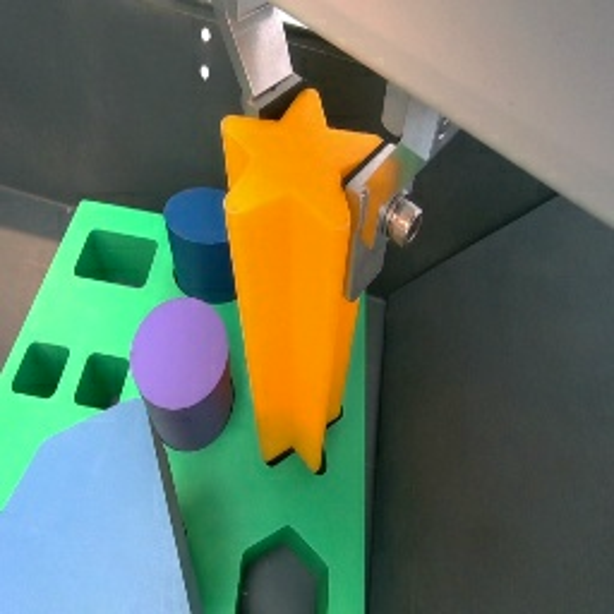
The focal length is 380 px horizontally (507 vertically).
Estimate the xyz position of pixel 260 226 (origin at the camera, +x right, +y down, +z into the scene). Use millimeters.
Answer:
(-13, -19, 118)

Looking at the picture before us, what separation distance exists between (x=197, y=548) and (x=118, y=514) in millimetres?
99

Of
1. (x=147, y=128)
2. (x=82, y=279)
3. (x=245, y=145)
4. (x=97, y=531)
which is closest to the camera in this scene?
(x=97, y=531)

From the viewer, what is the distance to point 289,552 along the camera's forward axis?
0.230 metres

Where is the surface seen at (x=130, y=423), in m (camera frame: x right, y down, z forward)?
(-0.058, 0.030, 0.128)

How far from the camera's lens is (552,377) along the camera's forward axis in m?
0.216

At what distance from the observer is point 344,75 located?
0.263 meters

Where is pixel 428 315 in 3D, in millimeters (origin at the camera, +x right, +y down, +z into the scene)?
(103, 5, 301)

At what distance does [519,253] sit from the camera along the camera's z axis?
0.877ft

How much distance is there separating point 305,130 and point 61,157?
297 mm

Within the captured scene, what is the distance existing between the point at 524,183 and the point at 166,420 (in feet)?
0.893

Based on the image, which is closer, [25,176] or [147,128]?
[147,128]

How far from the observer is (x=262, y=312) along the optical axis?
0.141m

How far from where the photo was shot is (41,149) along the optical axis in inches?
13.23

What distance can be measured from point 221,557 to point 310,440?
0.066 m

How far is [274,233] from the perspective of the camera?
12.2cm

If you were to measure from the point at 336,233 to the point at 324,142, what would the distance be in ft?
0.129

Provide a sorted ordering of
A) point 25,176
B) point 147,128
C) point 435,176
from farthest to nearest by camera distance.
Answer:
point 25,176 → point 147,128 → point 435,176

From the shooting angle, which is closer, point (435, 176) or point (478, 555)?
point (478, 555)

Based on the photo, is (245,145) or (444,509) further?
(444,509)

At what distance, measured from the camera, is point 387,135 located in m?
0.273

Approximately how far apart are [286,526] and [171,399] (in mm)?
84

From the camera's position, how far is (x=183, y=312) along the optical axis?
203 mm
